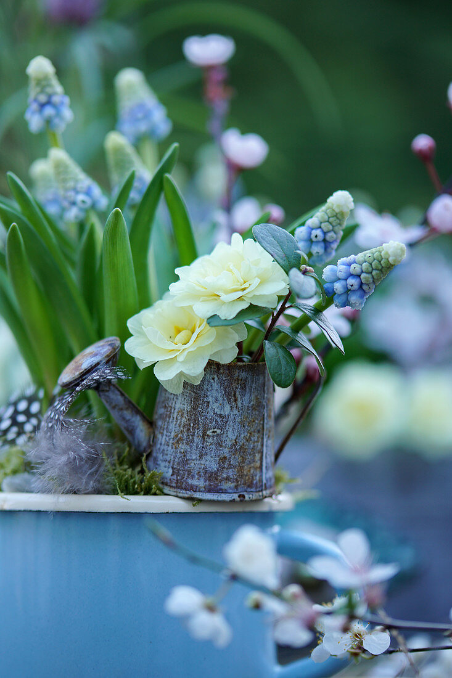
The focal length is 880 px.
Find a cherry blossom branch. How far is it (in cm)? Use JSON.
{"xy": [204, 559], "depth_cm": 29.4}
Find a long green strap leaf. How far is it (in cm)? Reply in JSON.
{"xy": [32, 307], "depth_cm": 35.1}
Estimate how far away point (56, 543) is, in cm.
31.8
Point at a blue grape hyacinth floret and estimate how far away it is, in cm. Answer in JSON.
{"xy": [361, 273], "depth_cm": 28.7}
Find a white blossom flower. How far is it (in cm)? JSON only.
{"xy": [179, 343], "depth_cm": 31.4}
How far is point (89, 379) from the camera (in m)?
0.311
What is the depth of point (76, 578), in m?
0.316
